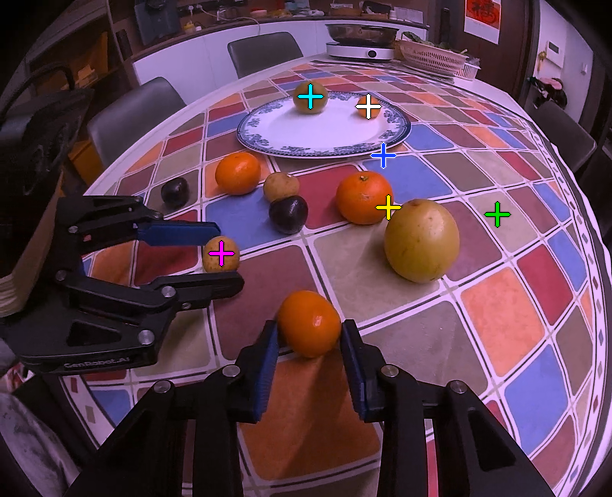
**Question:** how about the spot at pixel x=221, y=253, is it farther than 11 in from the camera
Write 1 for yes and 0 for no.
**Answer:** 0

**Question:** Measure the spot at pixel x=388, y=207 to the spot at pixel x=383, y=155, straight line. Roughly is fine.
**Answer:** Approx. 4 in.

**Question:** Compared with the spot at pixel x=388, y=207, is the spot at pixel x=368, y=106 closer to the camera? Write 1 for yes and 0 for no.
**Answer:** 0

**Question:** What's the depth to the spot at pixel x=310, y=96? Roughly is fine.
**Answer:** Approx. 10 in.

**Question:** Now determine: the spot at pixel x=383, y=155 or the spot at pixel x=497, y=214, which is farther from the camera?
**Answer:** The spot at pixel x=383, y=155.

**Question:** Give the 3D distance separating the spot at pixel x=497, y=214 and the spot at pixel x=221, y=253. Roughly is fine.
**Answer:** Approx. 9 in.

